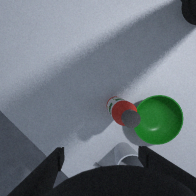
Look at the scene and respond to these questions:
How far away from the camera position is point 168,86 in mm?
390

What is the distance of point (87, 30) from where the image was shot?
0.36 m

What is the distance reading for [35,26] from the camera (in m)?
0.35

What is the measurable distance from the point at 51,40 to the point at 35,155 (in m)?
0.79

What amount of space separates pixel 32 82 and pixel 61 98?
3.41 inches

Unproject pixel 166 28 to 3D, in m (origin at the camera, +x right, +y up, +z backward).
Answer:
(0.177, 0.180, -0.374)

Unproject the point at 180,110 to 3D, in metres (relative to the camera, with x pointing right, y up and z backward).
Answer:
(0.203, -0.033, -0.359)

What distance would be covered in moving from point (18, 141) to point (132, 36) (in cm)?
87.1

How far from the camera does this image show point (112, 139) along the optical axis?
396mm

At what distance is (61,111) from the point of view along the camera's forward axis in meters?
0.38

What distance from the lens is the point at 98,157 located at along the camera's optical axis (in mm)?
400

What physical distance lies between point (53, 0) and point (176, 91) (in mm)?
400

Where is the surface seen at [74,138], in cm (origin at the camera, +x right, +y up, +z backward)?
(-6.7, -11.4, -39.0)

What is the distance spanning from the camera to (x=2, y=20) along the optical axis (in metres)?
0.35

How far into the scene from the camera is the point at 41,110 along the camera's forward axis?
37.7 cm

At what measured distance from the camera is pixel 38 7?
0.35 meters

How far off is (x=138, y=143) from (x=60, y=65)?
0.996 feet
